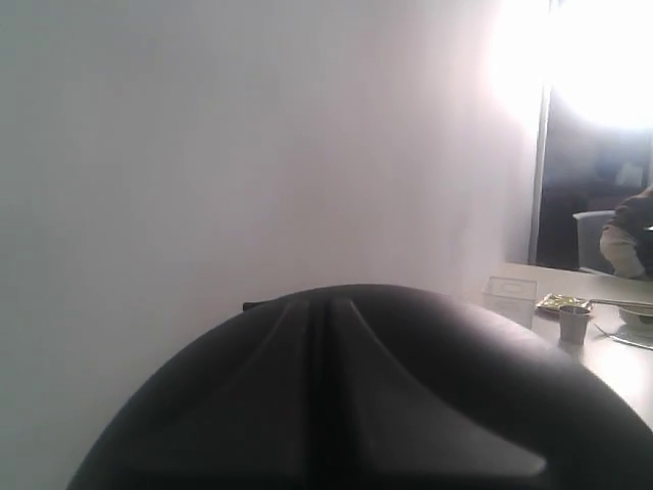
The point at (x=191, y=81) lies at roughly 562 mm from the camera.
The camera depth at the seated person near (x=628, y=235) is 1719 mm.
The direct distance between the point at (x=223, y=74) and the seated person near (x=628, y=235) works out to 1615 mm.
Judging by eye, the cup near (x=573, y=324) is 1264 mm from the camera.
Measured from the camera, the point at (x=622, y=336) sits behind the point at (x=97, y=299) by 768 mm.
The direct distance between the cup near (x=573, y=324) and the point at (x=148, y=187) works out to 1125 mm.
In camera coordinates, the point at (x=148, y=187) has a depth of 538 mm.
From where the picture was taken, the point at (x=546, y=315) is about 1433 mm away.
